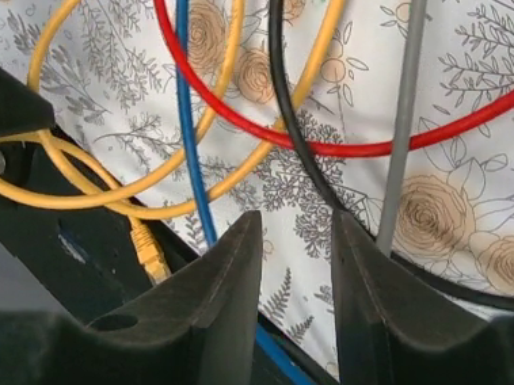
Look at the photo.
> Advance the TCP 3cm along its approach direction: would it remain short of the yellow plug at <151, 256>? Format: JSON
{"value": true}
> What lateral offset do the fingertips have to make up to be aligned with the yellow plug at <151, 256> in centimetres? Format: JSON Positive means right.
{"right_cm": -8.9}
